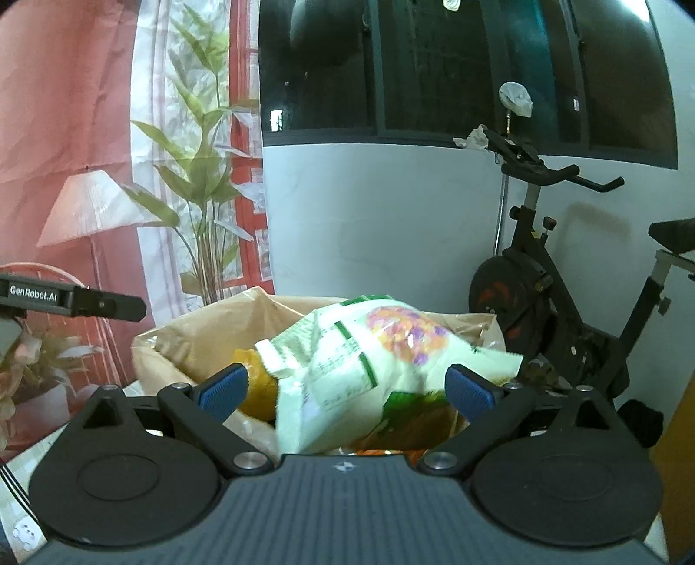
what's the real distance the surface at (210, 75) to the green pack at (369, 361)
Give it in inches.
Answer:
around 30.9 in
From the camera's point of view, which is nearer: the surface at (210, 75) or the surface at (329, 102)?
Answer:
the surface at (210, 75)
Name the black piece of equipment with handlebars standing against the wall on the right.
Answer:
An exercise bike
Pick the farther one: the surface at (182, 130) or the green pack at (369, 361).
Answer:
the surface at (182, 130)
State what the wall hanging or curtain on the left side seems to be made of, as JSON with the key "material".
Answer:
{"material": "fabric"}
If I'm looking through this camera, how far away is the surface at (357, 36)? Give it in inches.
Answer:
around 46.4 in
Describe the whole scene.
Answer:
A black two-fingered gripper with blue pads reaches toward a white and green plastic package in an open tan container. Behind it are a pale wall with dark windows, an exercise bike on the right, and a printed hanging showing a lamp and a leafy plant on the left. A black bar labelled GenRobot.AI juts in from the left edge.
